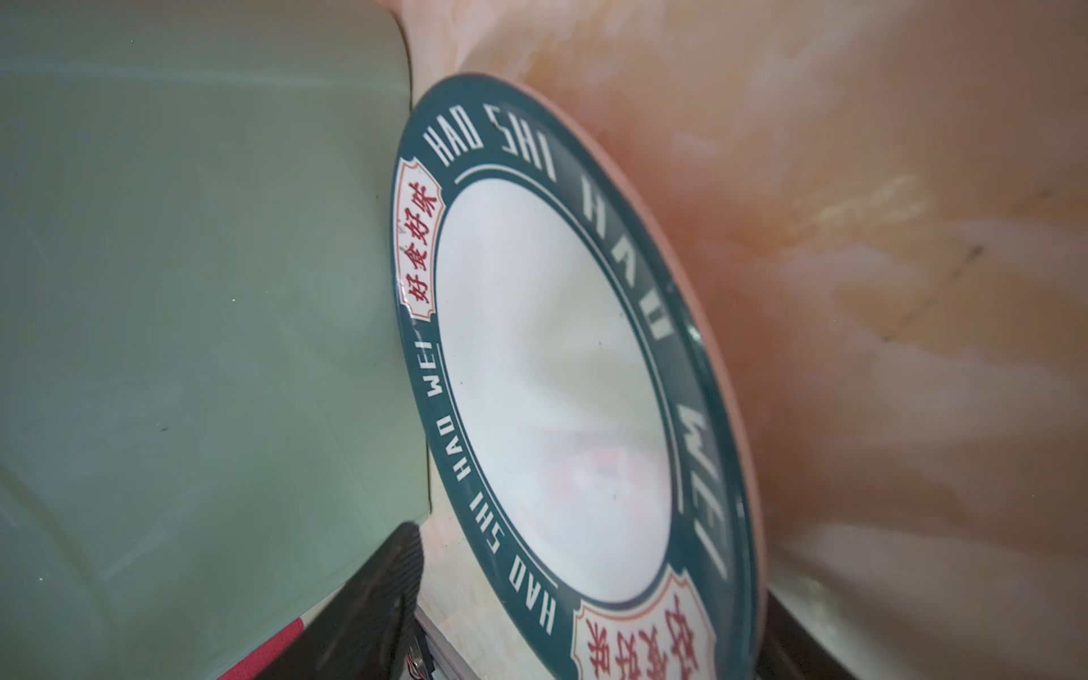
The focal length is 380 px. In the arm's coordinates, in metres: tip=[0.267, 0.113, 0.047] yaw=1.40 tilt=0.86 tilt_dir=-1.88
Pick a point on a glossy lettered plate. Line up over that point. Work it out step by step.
Glossy lettered plate: at (572, 388)
Going straight down, the gripper lands at: (619, 482)
Gap right in the image: about -0.019 m
Gap up in the image: about 0.022 m
Image right, in the arm's axes = (cos(yaw), sin(yaw)) = (cos(1.40), sin(1.40)) = (0.170, 0.985)
Image up, in the arm's axes = (-sin(yaw), cos(yaw)) = (-0.985, 0.170)
Move = gap right * image right + gap up * image up = -0.019 * (0.170, 0.985) + 0.022 * (-0.985, 0.170) = (-0.025, -0.015) m
New position = tip + move = (0.267, 0.113) + (-0.025, -0.015) = (0.242, 0.098) m
Length of the move = sqrt((-0.025)^2 + (-0.015)^2) = 0.029 m
Already lined up (within 0.02 m)? 0.029 >= 0.02, so no
